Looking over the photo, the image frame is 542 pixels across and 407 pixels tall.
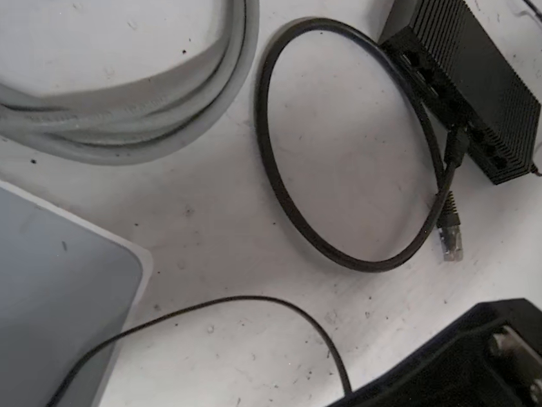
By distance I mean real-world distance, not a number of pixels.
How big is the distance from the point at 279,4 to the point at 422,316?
0.188 meters

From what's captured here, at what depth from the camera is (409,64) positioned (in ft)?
0.945

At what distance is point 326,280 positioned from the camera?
0.742ft

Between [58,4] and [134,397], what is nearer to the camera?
[134,397]

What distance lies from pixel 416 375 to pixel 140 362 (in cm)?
10.6

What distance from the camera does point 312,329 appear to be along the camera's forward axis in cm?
21.4

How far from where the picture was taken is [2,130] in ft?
0.496

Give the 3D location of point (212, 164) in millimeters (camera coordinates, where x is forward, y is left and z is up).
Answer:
(207, 26, 15)

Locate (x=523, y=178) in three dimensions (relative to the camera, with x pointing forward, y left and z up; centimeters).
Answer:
(35.7, -21.2, 1.8)

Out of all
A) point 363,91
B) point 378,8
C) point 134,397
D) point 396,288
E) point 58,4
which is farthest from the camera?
point 378,8

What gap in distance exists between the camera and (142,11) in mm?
207

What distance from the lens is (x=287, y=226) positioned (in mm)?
221

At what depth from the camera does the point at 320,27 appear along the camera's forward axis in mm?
262

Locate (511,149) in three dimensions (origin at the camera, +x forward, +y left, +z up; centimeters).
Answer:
(30.5, -17.1, 3.4)

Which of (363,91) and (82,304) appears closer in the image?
(82,304)

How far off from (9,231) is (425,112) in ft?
0.809

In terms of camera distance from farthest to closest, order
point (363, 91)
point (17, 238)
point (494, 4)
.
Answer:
1. point (494, 4)
2. point (363, 91)
3. point (17, 238)

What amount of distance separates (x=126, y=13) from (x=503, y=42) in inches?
12.82

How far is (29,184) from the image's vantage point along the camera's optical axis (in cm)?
16.5

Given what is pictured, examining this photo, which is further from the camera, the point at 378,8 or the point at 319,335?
the point at 378,8

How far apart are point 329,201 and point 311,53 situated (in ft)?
0.264

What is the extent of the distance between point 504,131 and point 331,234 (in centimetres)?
16.1

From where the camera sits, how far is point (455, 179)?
1.003ft
